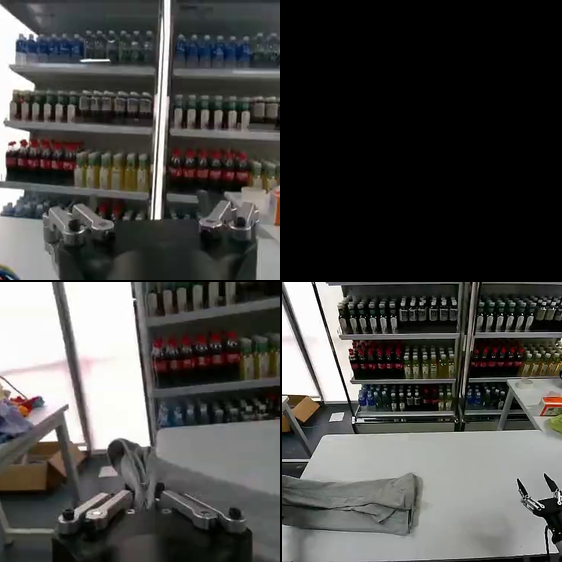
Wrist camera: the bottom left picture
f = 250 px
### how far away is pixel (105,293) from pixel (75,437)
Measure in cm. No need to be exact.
120 centimetres.

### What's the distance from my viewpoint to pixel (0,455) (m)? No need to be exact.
0.63 metres.

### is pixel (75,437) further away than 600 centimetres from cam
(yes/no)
No.

